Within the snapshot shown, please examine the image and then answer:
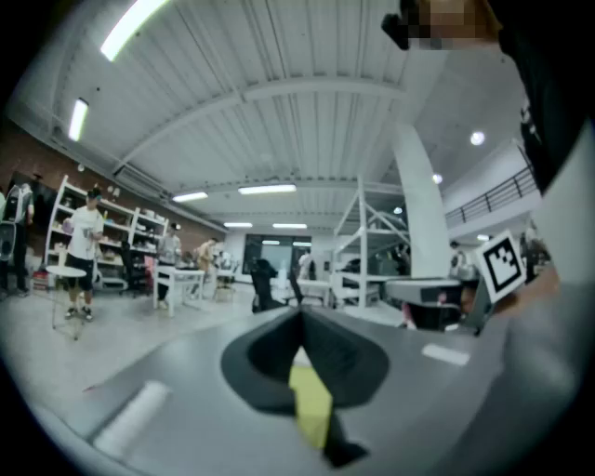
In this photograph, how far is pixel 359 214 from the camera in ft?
6.10

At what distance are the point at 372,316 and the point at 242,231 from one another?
19.442ft

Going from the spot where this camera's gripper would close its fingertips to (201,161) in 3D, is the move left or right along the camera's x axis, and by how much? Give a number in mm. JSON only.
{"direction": "left", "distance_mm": 1942}

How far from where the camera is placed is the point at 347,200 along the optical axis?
11.772ft

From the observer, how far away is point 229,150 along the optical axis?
6.623 ft

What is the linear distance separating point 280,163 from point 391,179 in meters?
2.26

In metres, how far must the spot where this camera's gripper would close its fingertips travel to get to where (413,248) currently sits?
1.30

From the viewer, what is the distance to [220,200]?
13.015 ft

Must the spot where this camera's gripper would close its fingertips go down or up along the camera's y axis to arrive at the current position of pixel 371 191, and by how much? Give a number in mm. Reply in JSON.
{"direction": "up", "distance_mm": 527}

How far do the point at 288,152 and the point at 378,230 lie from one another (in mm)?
1882

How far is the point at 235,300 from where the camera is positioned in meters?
3.38

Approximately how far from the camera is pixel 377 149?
5.882ft

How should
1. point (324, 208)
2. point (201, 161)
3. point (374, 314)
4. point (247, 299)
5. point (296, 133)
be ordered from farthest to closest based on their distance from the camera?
point (324, 208) → point (247, 299) → point (201, 161) → point (296, 133) → point (374, 314)

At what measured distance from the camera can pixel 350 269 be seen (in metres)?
2.14

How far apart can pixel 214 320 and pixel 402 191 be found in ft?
10.58

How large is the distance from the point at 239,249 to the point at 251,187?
4018mm

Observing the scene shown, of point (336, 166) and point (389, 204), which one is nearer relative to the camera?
point (389, 204)

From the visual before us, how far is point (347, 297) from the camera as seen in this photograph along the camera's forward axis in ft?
5.34

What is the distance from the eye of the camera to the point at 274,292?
509.7 centimetres

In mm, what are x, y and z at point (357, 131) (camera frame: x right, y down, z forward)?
(792, -1476, 1560)

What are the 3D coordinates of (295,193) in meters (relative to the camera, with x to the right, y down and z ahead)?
(-0.115, -1.156, 3.483)

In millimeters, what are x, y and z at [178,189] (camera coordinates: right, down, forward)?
(-3478, -1434, 3166)

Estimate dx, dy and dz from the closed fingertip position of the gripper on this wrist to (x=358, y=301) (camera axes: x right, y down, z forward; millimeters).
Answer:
(706, 713, 1434)

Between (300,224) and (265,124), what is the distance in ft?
11.29

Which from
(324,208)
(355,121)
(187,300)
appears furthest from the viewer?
(324,208)

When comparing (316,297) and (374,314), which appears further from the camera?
(316,297)
